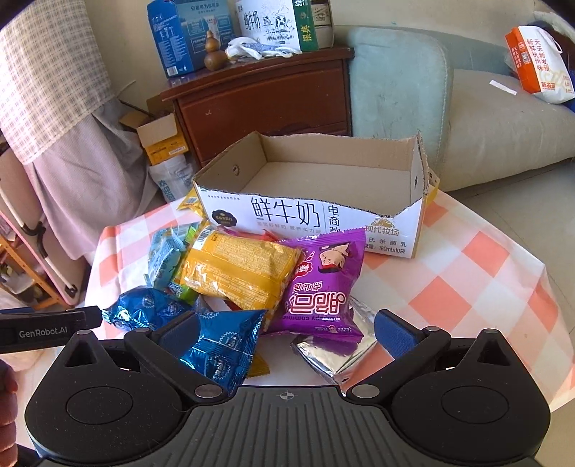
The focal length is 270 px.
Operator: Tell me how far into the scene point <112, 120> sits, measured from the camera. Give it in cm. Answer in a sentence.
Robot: The distance from the camera to point <112, 120> is 57.8 centimeters.
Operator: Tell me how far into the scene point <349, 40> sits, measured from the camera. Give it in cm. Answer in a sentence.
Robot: The distance from the camera to point <349, 40> is 52.2 centimeters.
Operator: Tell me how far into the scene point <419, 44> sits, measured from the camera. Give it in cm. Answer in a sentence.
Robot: The distance from the camera to point <419, 44> is 33.9 centimeters.
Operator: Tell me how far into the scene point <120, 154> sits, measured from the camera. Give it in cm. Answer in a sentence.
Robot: The distance from the camera to point <120, 154> is 62.3 centimeters.
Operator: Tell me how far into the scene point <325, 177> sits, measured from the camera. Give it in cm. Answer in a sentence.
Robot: The distance from the camera to point <325, 177> is 42.4 centimeters.
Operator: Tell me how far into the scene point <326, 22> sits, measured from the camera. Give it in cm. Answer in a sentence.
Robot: The distance from the camera to point <326, 22> is 48.8 centimeters.
